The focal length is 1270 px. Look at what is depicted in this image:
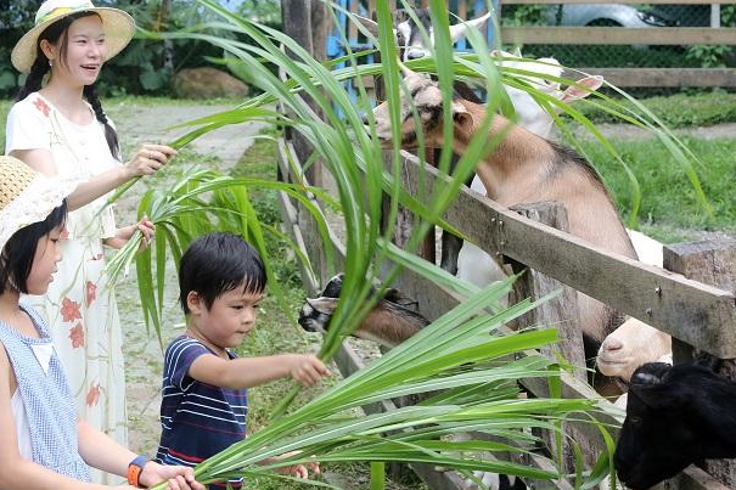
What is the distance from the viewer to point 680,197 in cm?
964

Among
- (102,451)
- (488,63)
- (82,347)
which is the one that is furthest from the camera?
(82,347)

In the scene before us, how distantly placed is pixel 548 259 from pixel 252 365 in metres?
0.90

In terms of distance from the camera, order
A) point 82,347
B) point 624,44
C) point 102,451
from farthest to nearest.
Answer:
point 624,44 > point 82,347 > point 102,451

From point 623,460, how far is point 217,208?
1.60 m

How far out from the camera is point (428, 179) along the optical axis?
4.22 metres

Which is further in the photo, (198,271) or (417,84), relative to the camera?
(417,84)

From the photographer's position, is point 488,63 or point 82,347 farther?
point 82,347

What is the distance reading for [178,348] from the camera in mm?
3183

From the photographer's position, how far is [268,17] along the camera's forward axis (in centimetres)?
1509

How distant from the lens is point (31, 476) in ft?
8.38

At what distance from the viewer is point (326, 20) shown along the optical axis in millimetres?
8920

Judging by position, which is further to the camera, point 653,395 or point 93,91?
point 93,91

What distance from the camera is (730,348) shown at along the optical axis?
2552 mm

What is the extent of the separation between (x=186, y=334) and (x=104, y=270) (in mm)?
1054

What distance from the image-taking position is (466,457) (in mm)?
3049

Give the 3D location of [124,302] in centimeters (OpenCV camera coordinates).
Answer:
(-156, 37, 809)

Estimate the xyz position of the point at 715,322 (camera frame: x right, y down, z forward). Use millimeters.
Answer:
(697, 156, 2560)

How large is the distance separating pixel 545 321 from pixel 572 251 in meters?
0.46

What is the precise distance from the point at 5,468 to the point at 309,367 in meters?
0.67

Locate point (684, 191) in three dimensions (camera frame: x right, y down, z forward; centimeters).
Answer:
(242, -41, 980)

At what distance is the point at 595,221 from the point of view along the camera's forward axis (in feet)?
14.3

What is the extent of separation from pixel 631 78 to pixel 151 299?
1136 cm
